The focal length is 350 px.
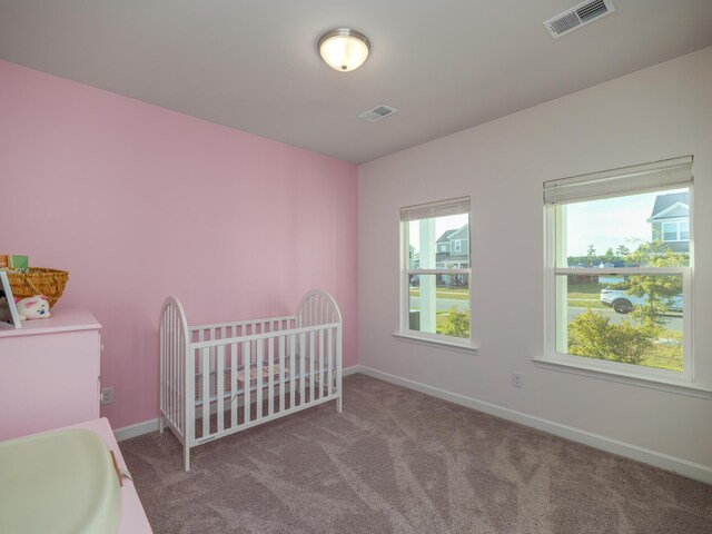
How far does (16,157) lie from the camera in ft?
6.51

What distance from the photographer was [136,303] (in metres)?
2.39

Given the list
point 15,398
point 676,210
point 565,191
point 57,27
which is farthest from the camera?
point 565,191

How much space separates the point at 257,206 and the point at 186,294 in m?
0.92

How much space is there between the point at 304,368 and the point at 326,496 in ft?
3.03

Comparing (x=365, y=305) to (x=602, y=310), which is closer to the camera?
(x=602, y=310)

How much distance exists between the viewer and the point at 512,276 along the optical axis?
8.63ft

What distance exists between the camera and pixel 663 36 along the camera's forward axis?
1.76 meters

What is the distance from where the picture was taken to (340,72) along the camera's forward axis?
2055mm

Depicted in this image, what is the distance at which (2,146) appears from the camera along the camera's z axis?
1947 mm

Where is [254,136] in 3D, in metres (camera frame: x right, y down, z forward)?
(-0.86, -1.10, 2.97)

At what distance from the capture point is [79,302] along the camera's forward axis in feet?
7.13

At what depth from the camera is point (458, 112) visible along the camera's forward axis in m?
2.58

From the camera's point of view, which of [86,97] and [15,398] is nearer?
[15,398]

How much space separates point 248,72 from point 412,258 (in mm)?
2100

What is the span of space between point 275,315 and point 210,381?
0.80m

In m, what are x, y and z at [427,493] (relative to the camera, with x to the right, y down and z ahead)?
(0.36, 1.15, 1.79)

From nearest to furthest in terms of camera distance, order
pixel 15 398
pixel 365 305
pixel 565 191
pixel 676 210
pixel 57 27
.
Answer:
pixel 15 398 < pixel 57 27 < pixel 676 210 < pixel 565 191 < pixel 365 305

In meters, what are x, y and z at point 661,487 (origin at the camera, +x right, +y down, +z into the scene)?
(1.58, 1.14, 1.82)

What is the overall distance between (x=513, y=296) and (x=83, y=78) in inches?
124

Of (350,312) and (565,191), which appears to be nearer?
(565,191)

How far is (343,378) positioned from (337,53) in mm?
2849

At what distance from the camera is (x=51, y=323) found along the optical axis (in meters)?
1.29
